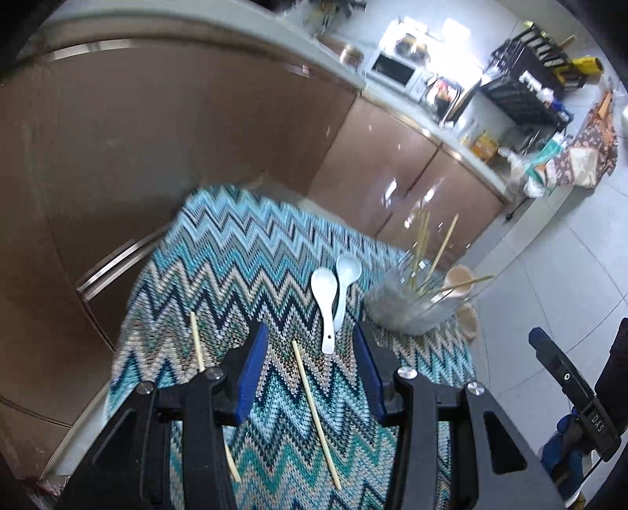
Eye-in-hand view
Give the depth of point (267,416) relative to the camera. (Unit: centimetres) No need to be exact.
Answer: Roughly 22 cm
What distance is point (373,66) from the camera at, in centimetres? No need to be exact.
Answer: Roughly 116 cm
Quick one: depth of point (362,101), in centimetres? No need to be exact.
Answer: Roughly 93 cm
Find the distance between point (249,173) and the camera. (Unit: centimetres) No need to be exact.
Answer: Roughly 57 cm
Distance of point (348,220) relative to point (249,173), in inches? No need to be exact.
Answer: Roughly 33 in
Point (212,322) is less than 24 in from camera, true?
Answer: Yep
